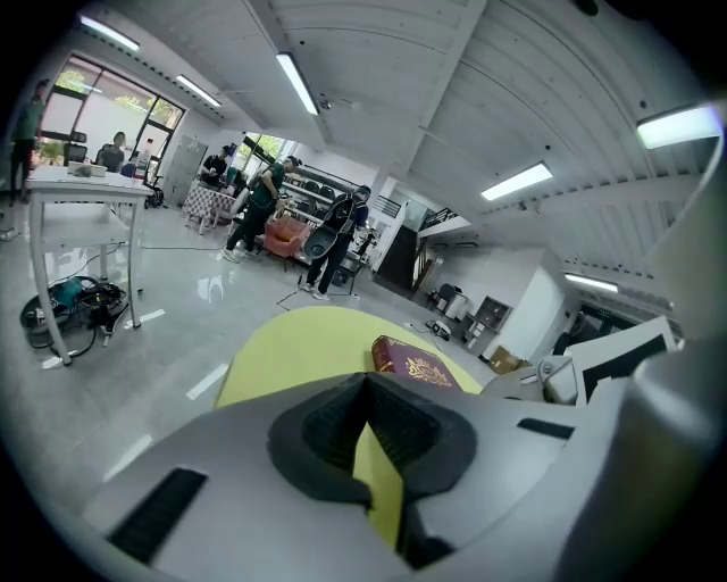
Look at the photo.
<question>I'm trying to figure out if the book at [419, 367] or the spot at pixel [485, 355] is closer to the camera. Which?
(1) the spot at pixel [485, 355]
(2) the book at [419, 367]</question>
<answer>(2) the book at [419, 367]</answer>
<question>Using depth, how far is the book at [419, 367] from the spot at pixel [377, 329]?
(1) 0.12 m
(2) 0.20 m</question>
<answer>(2) 0.20 m</answer>
<question>Is distance camera to the spot at pixel [205, 316] smaller than 2 m?
(1) Yes
(2) No</question>
<answer>(1) Yes</answer>
<question>Camera distance of the spot at pixel [440, 200]?
(1) 2.11 m
(2) 5.15 m
(3) 3.29 m</question>
<answer>(3) 3.29 m</answer>
<question>Which lies at a shorter distance from the camera: the spot at pixel [342, 148] or the spot at pixel [377, 329]?
(1) the spot at pixel [377, 329]
(2) the spot at pixel [342, 148]</question>
<answer>(1) the spot at pixel [377, 329]</answer>
<question>Depth of the spot at pixel [483, 267] from the viewer?
(1) 4.21 m
(2) 1.90 m
(3) 6.26 m
(4) 2.83 m</question>
<answer>(1) 4.21 m</answer>
